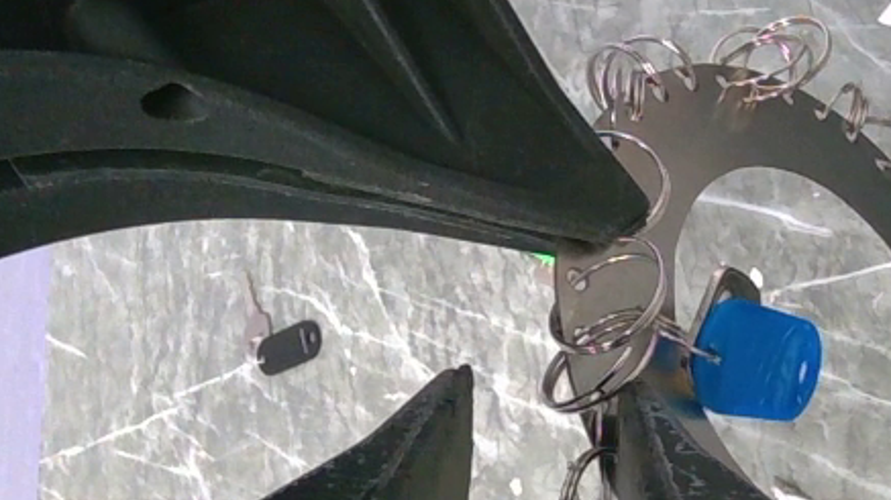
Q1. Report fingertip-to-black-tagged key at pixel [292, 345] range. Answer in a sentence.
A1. The gap is 372 millimetres.

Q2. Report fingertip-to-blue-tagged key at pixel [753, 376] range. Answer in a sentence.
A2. The gap is 46 millimetres.

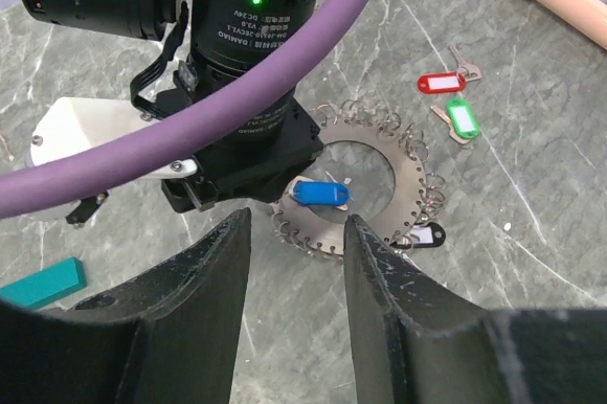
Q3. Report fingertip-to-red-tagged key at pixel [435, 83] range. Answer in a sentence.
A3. The gap is 353 millimetres.

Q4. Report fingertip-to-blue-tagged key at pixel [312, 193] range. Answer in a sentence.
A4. The gap is 246 millimetres.

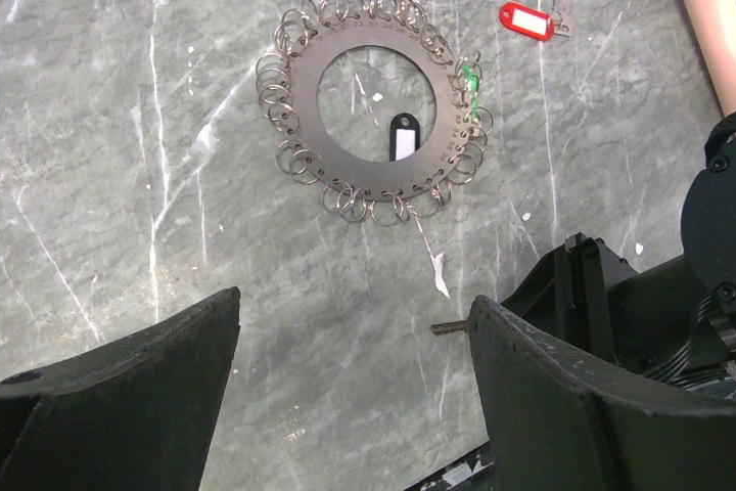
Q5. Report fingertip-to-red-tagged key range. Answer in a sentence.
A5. The gap is 313 millimetres.

